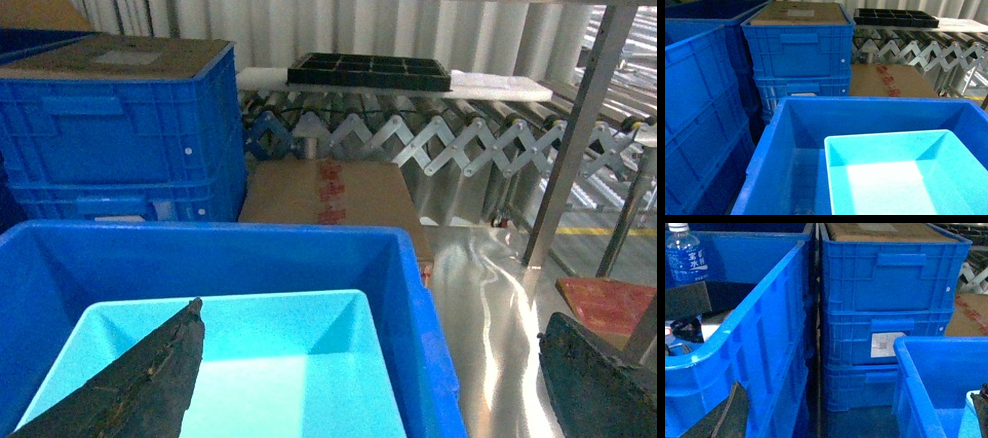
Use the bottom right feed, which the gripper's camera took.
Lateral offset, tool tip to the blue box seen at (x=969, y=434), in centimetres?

Right: 21 cm

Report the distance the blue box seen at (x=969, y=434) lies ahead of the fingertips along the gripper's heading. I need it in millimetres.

235 mm

